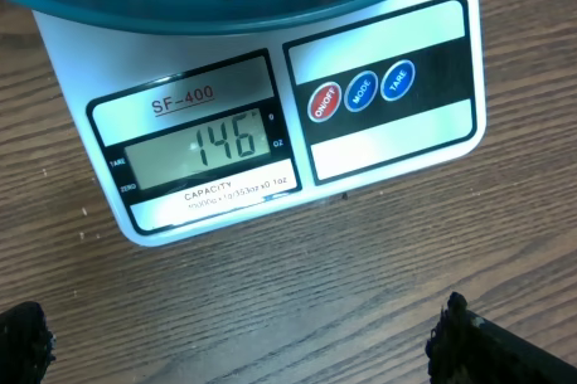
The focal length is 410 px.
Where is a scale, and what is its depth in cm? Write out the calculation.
Pixel: (238, 125)
Endpoints: (79, 131), (483, 78)
Span in the image = √((483 − 79)² + (131 − 78)²) = 407 px
Actual span ≈ 15.4 cm
Distance = focal length × actual span ÷ span in the image = 410 × 15.4 ÷ 407 = 15.5 cm
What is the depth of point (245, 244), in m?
0.184
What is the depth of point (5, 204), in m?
0.173
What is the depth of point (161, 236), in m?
0.166
